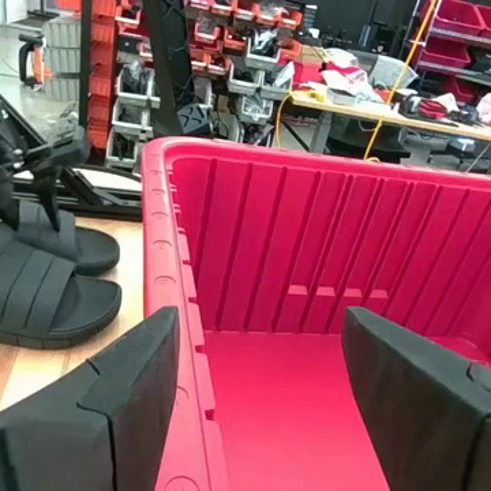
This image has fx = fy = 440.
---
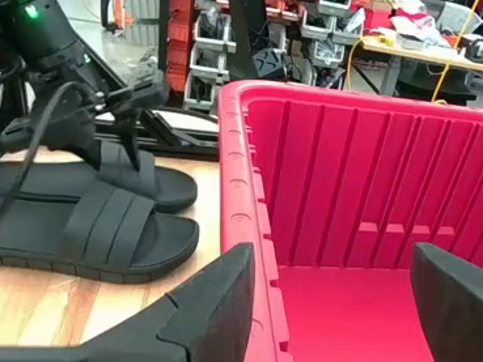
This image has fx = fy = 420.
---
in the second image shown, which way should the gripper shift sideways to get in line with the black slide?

left

